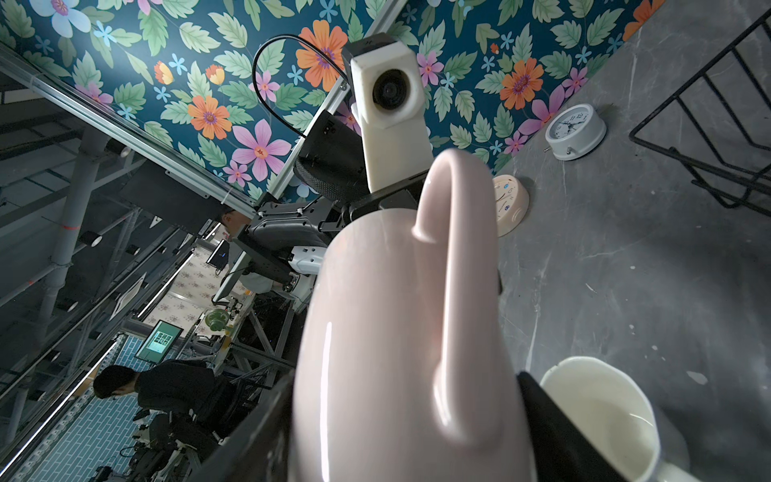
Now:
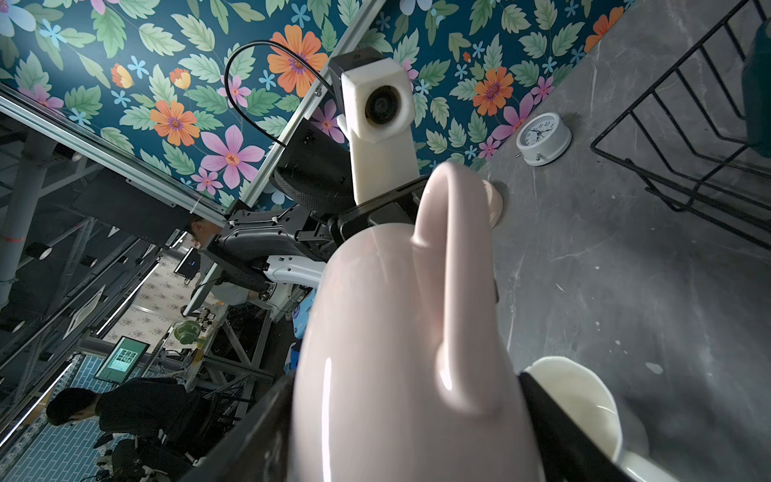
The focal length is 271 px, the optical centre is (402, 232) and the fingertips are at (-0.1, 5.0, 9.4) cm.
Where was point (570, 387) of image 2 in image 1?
[600, 391]
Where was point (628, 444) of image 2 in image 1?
[667, 455]
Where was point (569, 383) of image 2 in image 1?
[599, 387]
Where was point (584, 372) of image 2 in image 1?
[618, 376]
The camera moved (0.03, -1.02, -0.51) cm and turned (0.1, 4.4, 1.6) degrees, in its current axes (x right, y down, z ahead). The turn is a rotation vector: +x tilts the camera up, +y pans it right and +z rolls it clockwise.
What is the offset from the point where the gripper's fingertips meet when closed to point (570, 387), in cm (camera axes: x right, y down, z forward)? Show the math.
Match in image 1: (600, 391)
Lens distortion: small
Corrected for the turn = (600, 391) rotated by (-0.1, -4.4, -1.6) degrees = (574, 378)
Parallax in y = 378 − 387 = -9 px, too small to triangulate
Estimated depth ≈ 26.5 cm
Right of the camera ≈ 16.3 cm
Down from the camera ≈ 14.3 cm
Offset = (right, down, depth) − fingertips = (16.3, 14.3, 26.5) − (-0.1, 5.0, 9.4) = (16.4, 9.3, 17.1) cm
Between the fingers? no
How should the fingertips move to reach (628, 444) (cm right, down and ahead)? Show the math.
Match in image 1: (667, 455)
Lens distortion: small, but non-square pixels can throw off triangulation
Estimated depth ≈ 19.3 cm
Right of the camera ≈ 16.1 cm
Down from the camera ≈ 14.3 cm
Offset = (right, down, depth) − fingertips = (16.1, 14.3, 19.3) − (-0.1, 5.0, 9.4) = (16.2, 9.3, 9.9) cm
Between the fingers? no
